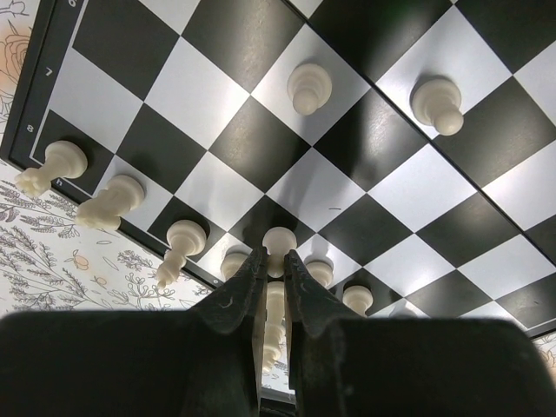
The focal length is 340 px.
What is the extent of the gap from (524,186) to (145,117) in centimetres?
15.6

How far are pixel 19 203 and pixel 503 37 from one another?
254 mm

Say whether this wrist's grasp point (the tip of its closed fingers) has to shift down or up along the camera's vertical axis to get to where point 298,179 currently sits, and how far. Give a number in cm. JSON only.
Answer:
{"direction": "up", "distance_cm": 3.3}

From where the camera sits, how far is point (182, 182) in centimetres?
15.6

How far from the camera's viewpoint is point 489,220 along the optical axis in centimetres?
14.5

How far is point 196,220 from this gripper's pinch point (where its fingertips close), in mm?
46

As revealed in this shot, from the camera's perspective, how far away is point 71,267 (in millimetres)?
232

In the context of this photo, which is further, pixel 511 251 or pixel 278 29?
pixel 511 251

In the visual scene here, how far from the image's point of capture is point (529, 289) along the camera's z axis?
0.165m

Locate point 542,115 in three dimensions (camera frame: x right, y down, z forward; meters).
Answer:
(0.092, -0.034, 0.118)

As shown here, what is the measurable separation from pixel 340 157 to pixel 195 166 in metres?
0.064

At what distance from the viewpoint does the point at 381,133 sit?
130 millimetres

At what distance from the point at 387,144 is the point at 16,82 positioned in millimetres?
171

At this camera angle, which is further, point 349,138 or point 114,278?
point 114,278

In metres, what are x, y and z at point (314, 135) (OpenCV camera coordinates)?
(0.014, -0.030, 0.134)

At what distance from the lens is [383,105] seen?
0.123 m

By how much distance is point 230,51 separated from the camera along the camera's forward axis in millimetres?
120

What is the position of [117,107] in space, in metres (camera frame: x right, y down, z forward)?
(-0.067, -0.043, 0.139)

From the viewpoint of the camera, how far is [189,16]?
115 millimetres

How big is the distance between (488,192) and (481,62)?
53mm

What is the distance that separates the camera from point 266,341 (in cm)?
16.2

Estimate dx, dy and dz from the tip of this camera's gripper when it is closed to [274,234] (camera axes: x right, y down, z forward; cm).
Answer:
(0.0, -0.8, 0.9)

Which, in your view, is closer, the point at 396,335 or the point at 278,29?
the point at 396,335

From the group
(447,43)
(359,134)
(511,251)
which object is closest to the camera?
(447,43)

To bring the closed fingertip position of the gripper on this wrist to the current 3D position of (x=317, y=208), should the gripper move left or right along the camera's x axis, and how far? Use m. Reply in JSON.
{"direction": "right", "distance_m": 0.019}

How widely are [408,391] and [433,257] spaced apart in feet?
0.476

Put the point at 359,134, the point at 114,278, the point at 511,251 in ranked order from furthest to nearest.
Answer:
the point at 114,278 > the point at 511,251 > the point at 359,134
